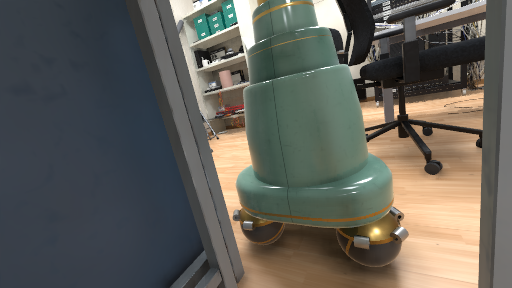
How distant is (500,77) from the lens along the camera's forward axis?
0.189 meters

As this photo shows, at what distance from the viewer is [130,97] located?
0.440m

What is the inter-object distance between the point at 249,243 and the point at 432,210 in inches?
25.32

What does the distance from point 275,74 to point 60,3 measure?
417 mm

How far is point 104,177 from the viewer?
38.9cm

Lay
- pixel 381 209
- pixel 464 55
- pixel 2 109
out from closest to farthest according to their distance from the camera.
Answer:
1. pixel 2 109
2. pixel 381 209
3. pixel 464 55

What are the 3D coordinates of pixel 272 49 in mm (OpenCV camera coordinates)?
(41, -233, 525)

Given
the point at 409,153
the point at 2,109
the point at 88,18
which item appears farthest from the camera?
the point at 409,153

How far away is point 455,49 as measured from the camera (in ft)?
2.874

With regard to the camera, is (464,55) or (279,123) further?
(464,55)

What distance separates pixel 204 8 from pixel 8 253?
10.975ft

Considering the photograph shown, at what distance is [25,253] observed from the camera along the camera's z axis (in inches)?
11.74

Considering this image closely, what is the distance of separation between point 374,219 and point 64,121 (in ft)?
2.122

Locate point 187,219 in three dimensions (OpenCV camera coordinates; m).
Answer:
(-0.174, 0.192, 0.542)

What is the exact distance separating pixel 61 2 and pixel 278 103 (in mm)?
433

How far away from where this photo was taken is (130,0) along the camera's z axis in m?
0.363

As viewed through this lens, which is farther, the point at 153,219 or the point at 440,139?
the point at 440,139

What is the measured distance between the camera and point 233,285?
0.513 metres

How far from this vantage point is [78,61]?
1.205 feet

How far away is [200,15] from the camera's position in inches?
119.45

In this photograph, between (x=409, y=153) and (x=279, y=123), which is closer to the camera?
(x=279, y=123)

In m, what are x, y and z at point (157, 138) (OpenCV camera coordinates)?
(-0.225, -0.013, 0.486)

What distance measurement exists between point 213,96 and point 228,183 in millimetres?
2508
